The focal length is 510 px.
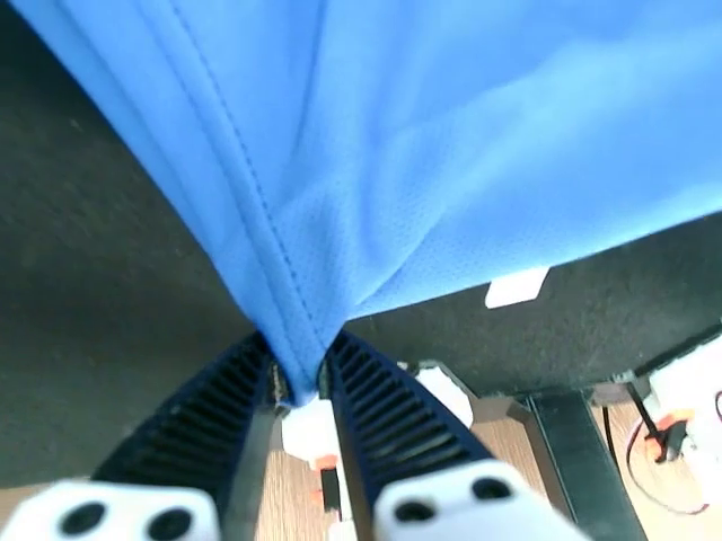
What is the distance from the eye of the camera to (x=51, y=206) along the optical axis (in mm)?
164

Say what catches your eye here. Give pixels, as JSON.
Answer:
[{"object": "blue shirt", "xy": [429, 145]}, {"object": "small white tag", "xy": [516, 287]}]

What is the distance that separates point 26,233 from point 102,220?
0.02 m

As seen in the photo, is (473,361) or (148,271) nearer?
(148,271)

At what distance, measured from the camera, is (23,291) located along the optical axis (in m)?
0.18

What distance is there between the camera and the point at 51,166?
0.15 metres

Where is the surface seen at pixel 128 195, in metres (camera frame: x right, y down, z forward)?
(-0.076, -0.025, 0.166)

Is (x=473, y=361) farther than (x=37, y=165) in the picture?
Yes

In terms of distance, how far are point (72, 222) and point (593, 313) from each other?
0.23 meters

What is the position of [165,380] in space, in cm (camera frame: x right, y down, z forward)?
(-8.9, 5.0, 23.4)

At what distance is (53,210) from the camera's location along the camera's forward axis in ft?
0.54

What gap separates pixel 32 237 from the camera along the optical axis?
17.0cm

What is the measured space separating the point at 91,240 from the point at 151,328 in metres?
0.05

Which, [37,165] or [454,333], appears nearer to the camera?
[37,165]

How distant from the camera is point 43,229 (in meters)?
0.17

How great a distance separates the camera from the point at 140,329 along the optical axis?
0.21 metres

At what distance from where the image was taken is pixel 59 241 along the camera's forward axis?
173 millimetres
